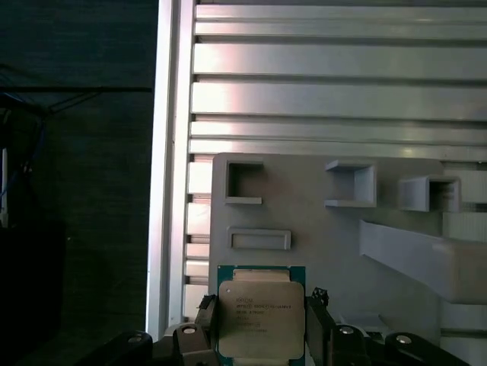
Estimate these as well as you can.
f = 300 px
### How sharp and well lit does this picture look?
It is a bit soft and grainy, with bright reflections on the metal slats and a very dark area on the left.

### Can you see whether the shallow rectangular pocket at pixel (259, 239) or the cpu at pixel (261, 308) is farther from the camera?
It would be the shallow rectangular pocket.

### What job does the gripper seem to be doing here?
Picking up or placing a computer chip

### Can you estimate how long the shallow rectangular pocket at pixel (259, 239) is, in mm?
It's 58 mm long.

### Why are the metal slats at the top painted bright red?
They aren't red; they're silvery grey.

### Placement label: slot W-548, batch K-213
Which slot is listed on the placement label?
The label lists slot W-548.

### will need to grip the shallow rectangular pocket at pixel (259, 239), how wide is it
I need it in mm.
Best guess: 18 mm.

